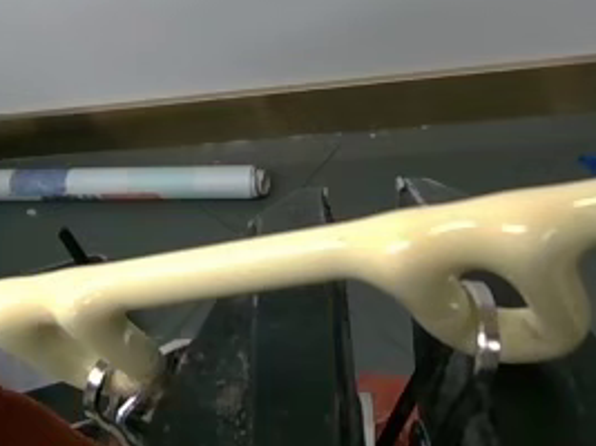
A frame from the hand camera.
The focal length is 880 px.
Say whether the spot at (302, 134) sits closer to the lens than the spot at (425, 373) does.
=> No.
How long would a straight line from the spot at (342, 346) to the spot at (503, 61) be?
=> 0.961 m.
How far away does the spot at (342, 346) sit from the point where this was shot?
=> 0.070 m.
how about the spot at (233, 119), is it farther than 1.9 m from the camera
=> No.
